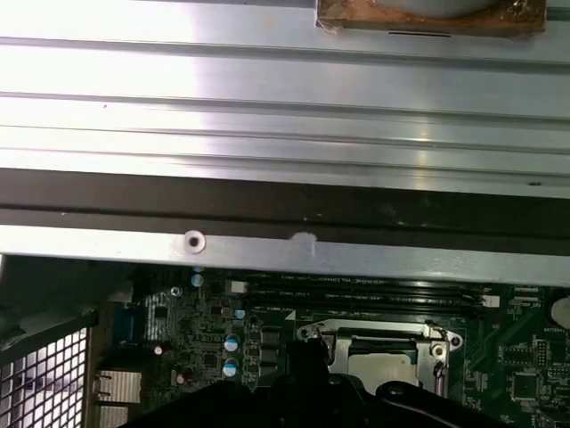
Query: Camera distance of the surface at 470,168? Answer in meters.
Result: Maybe 0.254 m.
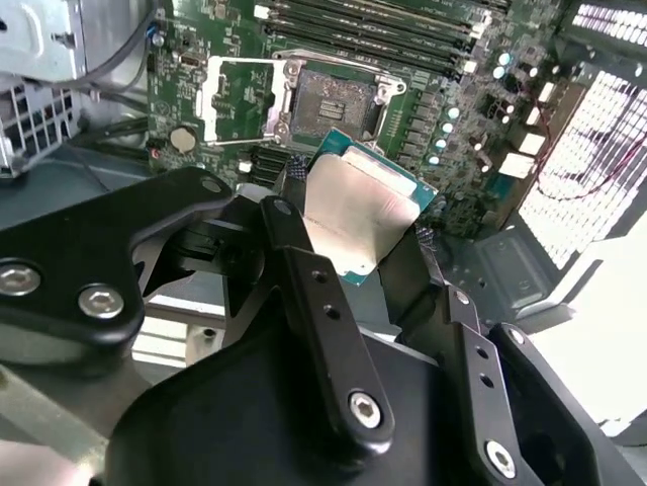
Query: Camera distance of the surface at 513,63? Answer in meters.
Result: Maybe 0.292 m.
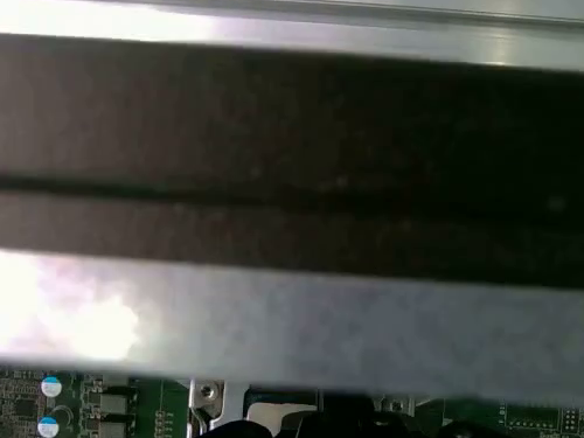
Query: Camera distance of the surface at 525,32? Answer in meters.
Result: Maybe 0.196 m.
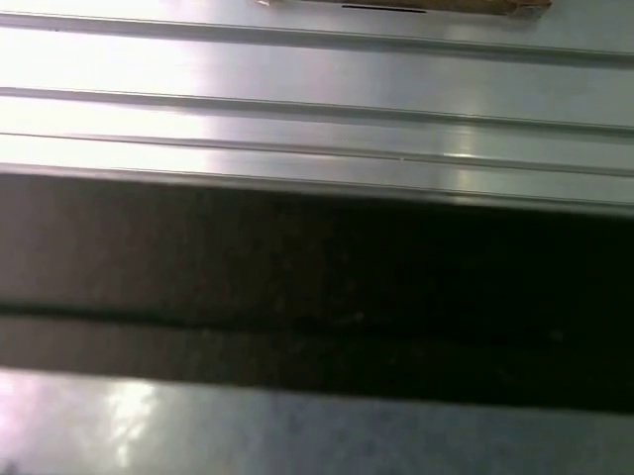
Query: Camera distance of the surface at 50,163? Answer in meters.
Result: Maybe 0.208 m.
